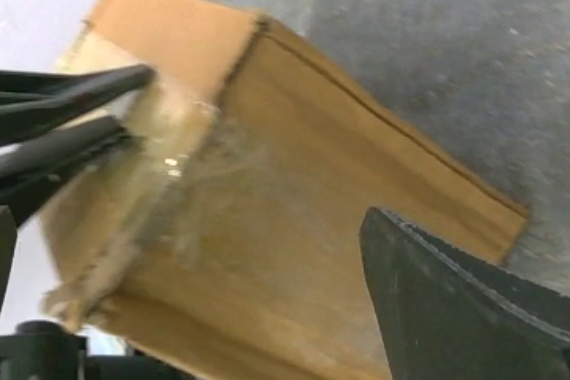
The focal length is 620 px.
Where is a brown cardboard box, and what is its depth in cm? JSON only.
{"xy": [204, 245], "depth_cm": 18.8}
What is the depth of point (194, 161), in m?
0.181
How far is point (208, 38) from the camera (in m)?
0.200
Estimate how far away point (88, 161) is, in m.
0.219
